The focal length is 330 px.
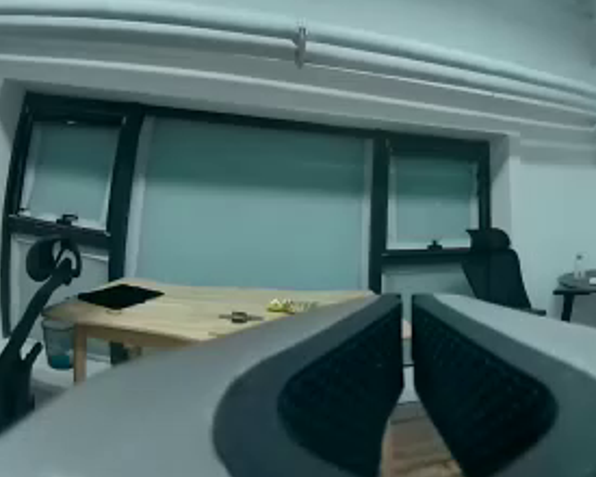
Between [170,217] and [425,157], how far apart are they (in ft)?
5.87

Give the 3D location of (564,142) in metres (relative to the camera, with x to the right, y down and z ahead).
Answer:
(2.039, -0.644, 1.893)

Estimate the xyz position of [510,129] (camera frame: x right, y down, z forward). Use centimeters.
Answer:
(145.8, -70.7, 184.9)

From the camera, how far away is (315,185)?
2185 millimetres

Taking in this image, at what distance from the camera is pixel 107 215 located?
6.906 feet

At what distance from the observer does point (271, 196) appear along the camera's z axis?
7.161 feet

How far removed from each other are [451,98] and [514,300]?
135.4 centimetres

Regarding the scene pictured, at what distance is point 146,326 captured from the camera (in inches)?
47.43

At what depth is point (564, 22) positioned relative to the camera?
1708 millimetres

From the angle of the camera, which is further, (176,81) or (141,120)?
(141,120)

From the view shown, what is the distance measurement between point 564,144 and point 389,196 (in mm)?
1493

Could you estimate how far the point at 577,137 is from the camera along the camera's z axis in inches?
74.53

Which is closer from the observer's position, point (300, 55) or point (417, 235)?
point (300, 55)

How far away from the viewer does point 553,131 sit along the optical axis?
188.1cm

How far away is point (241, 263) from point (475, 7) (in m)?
2.44

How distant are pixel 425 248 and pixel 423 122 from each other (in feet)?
2.94

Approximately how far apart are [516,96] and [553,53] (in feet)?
2.68

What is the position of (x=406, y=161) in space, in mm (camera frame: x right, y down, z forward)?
(753, -527, 2183)

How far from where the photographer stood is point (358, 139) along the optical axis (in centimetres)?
217.2

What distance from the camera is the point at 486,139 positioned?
2.08 meters
